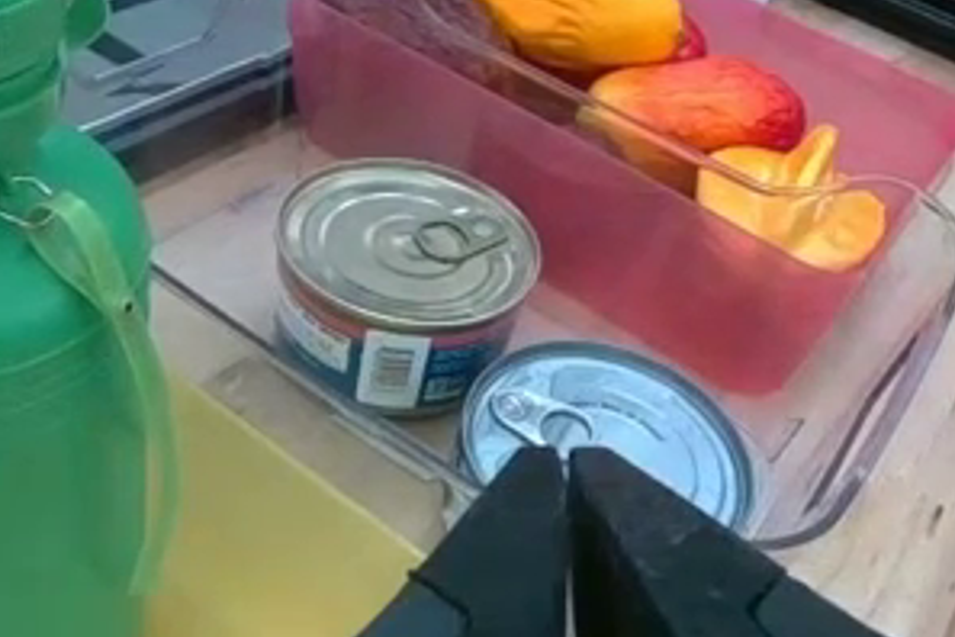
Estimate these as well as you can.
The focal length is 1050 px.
How far should the jaws open to grab the tin can located at <413, 255>? A rough figure will do. Reply in plain English.
=> The real-world width of the tin can located at <413, 255> is close to 8 centimeters.
